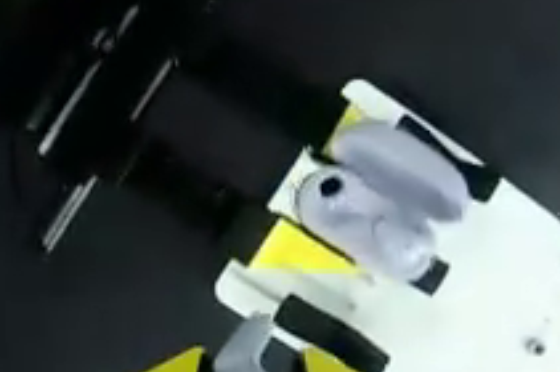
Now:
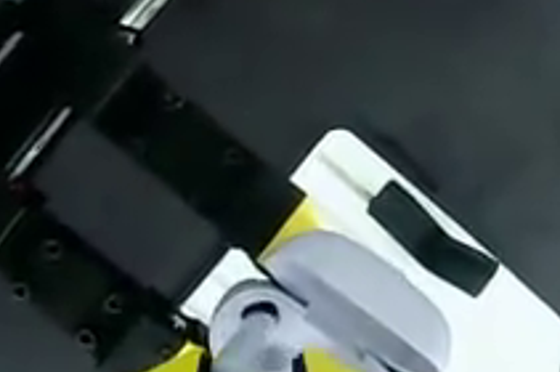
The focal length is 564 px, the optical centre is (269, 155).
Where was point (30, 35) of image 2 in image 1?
[144, 7]
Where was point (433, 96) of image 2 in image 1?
[430, 45]
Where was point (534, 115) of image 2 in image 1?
[517, 52]
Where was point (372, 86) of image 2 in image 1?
[378, 41]
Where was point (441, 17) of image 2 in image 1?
out of view
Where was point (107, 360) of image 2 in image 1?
[224, 236]
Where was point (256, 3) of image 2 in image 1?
out of view
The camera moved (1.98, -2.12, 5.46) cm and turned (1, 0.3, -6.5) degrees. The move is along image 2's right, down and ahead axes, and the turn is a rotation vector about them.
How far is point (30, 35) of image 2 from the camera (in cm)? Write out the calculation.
In image 1: (144, 7)
Lens distortion: too large to triangulate
Depth ≈ 12.0 cm
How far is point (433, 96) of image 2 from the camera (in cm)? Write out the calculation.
In image 1: (430, 45)
Lens distortion: too large to triangulate
Depth ≈ 29.8 cm
